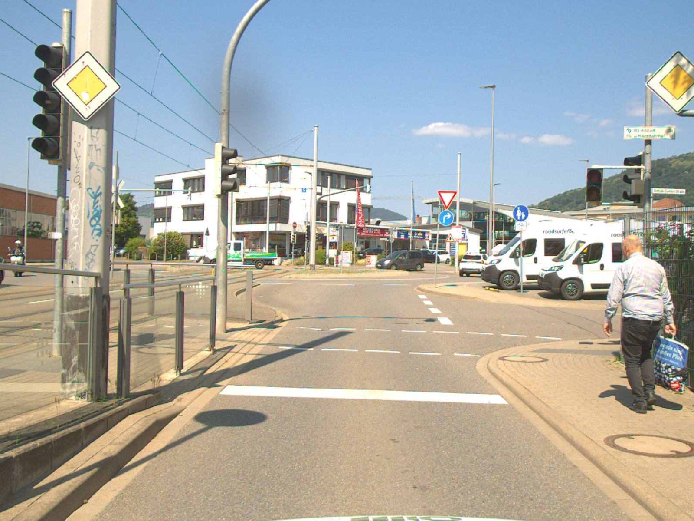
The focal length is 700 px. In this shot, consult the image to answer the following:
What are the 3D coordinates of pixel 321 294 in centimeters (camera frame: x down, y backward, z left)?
(116, -2502, 92)

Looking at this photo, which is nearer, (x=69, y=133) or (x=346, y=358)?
(x=69, y=133)

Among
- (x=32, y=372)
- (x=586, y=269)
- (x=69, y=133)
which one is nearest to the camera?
(x=32, y=372)

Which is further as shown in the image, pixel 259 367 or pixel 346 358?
pixel 346 358

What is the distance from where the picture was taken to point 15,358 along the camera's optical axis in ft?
29.1

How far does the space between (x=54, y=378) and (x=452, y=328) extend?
9.02 metres

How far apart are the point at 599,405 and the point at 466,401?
1352 millimetres

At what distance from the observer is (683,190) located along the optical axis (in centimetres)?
2179

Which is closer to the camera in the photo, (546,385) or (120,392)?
(120,392)

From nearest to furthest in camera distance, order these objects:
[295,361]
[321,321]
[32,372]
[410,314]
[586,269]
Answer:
1. [32,372]
2. [295,361]
3. [321,321]
4. [410,314]
5. [586,269]

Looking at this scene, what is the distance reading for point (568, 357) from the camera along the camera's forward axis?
416 inches

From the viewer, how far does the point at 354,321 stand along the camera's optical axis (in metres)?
15.6

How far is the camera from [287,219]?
77304 millimetres

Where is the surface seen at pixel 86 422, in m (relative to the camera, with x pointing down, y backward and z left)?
(1.16, -5.32, 1.95)

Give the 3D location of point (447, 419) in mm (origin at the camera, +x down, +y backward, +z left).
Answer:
(1443, -6679, -963)

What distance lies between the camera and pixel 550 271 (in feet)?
82.3

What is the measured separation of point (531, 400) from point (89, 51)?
5431 millimetres

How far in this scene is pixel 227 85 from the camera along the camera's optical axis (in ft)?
41.0

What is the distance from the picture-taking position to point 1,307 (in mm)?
15157

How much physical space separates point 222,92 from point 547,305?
14.2m

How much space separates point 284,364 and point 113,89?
466cm

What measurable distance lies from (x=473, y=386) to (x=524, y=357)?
2.52 metres

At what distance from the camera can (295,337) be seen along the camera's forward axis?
1254 cm
